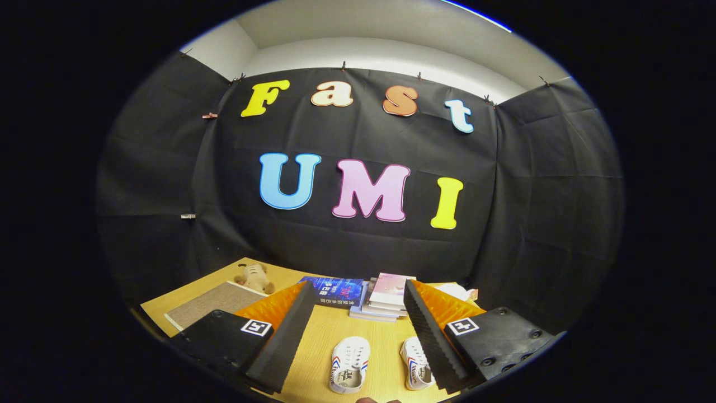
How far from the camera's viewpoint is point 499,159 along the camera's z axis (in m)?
0.910

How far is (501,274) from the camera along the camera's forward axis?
791mm

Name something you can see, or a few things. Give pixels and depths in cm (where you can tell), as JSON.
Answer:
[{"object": "blue book", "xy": [336, 290], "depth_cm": 59.8}, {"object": "small plush toy", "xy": [254, 277], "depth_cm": 58.4}, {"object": "square black-and-white marker", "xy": [255, 327], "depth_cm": 5.6}, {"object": "wooden table", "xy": [336, 341], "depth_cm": 38.4}, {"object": "grey mat", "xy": [210, 305]}]

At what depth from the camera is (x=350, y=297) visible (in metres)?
0.552

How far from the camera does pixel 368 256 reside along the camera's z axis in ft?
2.912

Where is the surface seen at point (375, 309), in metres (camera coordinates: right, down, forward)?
(0.037, 0.371, 0.505)

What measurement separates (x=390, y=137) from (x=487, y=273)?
1.073m

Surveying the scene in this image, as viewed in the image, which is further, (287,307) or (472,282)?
(472,282)

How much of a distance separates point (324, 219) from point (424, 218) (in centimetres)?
50.1

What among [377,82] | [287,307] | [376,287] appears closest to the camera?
[287,307]

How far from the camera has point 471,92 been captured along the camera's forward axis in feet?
2.997

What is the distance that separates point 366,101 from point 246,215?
39.19 inches

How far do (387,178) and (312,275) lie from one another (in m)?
0.656

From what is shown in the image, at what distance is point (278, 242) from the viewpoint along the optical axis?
887mm

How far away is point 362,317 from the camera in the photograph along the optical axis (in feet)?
1.654

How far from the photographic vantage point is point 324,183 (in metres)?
0.870

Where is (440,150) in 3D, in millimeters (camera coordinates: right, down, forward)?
(421, -366, 894)

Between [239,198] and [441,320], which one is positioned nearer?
[441,320]
